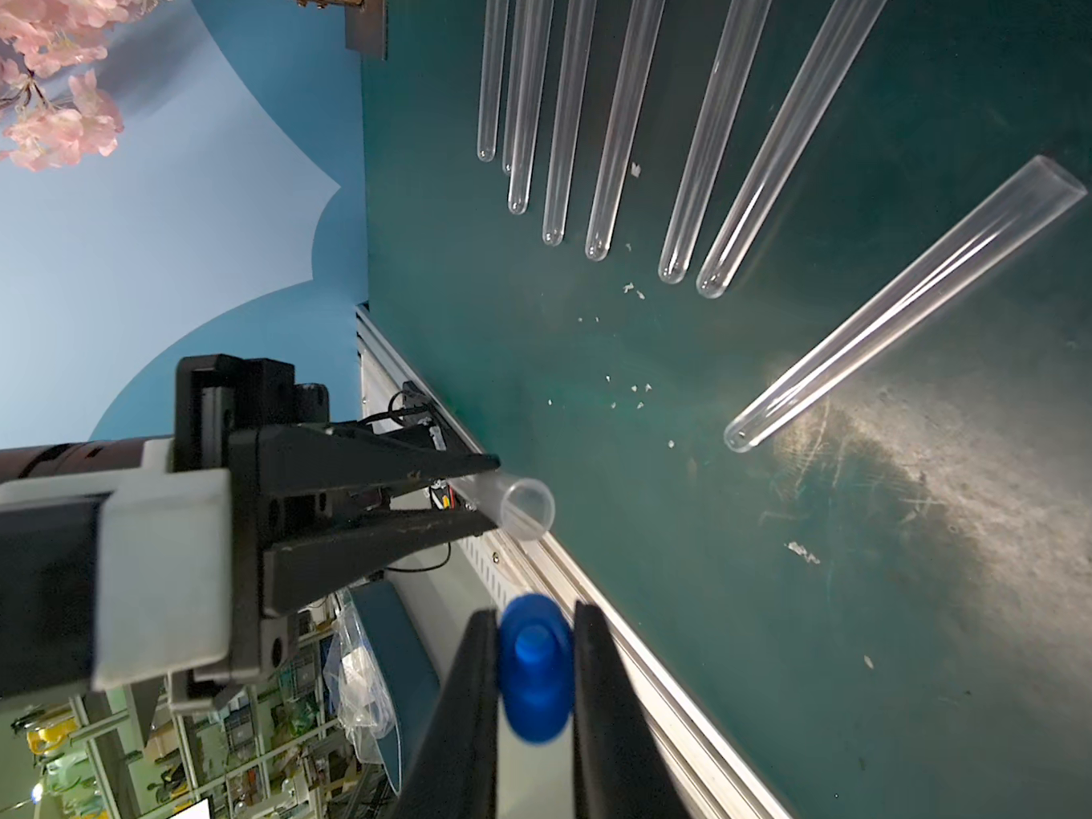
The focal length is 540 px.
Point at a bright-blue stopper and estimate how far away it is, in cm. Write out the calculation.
Location: (536, 666)
Endpoints: (498, 670), (573, 668)
Size in the image = √((573 - 498)² + (670 - 668)²) = 75 px
True size ≈ 1.2 cm
Depth = focal length · true size / size in the image = 540 · 1.2 / 75 = 8.6 cm
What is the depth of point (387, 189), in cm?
61.8
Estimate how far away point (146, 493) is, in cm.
10.7
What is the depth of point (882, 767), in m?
0.22
